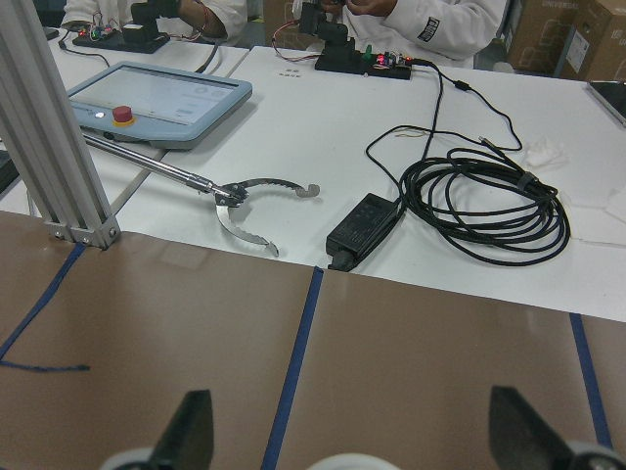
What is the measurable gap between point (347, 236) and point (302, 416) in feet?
0.824

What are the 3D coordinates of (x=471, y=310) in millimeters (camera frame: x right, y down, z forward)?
(143, 69, 415)

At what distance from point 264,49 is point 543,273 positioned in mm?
764

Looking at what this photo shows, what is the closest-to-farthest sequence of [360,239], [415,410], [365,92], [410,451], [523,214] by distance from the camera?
[410,451] < [415,410] < [360,239] < [523,214] < [365,92]

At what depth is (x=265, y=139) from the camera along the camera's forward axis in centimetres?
75.3

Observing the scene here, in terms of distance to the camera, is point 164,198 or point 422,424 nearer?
point 422,424

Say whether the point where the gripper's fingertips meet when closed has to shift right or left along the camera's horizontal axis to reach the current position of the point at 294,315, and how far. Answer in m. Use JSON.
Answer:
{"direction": "left", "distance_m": 0.030}

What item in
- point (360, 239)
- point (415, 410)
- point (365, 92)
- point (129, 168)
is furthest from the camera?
point (365, 92)

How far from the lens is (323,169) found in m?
0.696

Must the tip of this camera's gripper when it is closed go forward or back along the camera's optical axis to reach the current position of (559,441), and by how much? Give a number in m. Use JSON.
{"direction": "back", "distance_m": 0.048}

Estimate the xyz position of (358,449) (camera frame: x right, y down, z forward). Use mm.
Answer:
(31, 155, 327)

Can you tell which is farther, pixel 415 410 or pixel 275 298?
pixel 275 298

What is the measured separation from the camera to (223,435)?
0.333 m

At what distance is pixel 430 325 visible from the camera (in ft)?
1.324

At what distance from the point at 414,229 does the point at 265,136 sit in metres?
0.309

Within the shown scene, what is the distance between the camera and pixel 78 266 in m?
0.442

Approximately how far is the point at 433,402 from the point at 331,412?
0.264ft

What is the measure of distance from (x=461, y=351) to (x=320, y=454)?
0.147 m

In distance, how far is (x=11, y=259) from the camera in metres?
0.449

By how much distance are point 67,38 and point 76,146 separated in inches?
32.83

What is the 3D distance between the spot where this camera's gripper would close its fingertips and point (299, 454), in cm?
19.3

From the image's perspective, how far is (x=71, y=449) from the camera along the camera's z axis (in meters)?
0.323

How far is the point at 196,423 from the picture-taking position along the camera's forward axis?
0.126 metres

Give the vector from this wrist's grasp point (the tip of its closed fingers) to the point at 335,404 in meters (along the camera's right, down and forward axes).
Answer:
(0.004, 0.073, 0.191)

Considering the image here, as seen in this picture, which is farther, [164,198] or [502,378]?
[164,198]

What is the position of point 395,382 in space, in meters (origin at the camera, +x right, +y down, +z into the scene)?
(0.065, 0.118, 0.365)

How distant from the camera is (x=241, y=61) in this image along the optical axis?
970mm
